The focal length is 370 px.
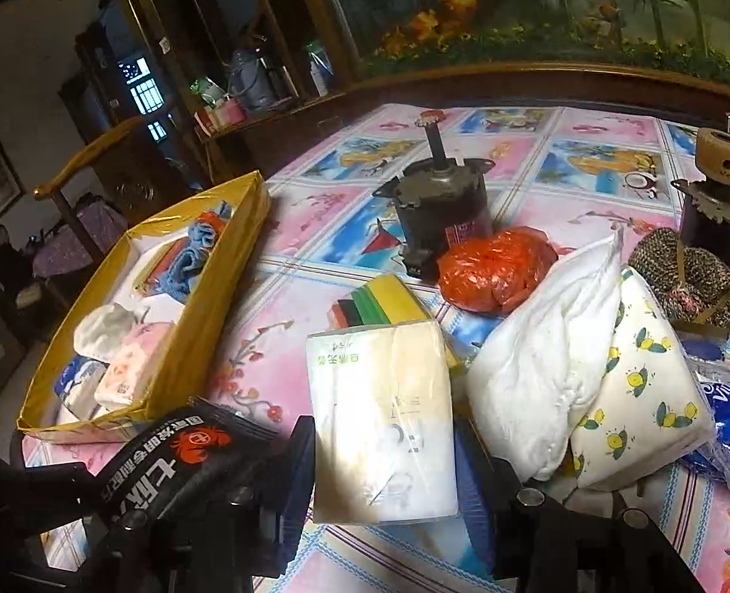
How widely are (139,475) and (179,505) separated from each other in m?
0.027

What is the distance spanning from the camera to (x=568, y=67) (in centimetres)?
85.8

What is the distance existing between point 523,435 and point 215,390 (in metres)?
0.194

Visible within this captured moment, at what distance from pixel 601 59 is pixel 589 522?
1.313 meters

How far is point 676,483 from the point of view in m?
0.094

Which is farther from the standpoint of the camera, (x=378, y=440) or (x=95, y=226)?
(x=95, y=226)

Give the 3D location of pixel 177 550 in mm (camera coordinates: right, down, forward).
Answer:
(-43, 55, 59)

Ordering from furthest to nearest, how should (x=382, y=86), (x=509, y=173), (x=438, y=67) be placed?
(x=382, y=86), (x=438, y=67), (x=509, y=173)

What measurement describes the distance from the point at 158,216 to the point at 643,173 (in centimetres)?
57.5

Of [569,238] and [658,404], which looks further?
[569,238]

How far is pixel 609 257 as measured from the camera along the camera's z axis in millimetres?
125

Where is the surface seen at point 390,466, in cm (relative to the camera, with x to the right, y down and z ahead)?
(0.8, 5.3, 10.6)

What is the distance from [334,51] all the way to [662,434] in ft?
5.419

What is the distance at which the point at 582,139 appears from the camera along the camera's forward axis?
0.349 meters

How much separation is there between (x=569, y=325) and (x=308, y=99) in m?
1.696

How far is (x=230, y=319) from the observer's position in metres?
0.284

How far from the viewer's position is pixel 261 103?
155.2cm

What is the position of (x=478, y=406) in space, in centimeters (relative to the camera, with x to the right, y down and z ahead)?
(4.4, 4.3, 13.3)

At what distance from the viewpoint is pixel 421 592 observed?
4.09 inches

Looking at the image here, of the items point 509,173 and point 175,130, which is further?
point 175,130

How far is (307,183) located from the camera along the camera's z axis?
457 mm

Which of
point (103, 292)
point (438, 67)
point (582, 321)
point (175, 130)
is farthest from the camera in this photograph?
point (438, 67)

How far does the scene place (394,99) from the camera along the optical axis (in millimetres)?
1308
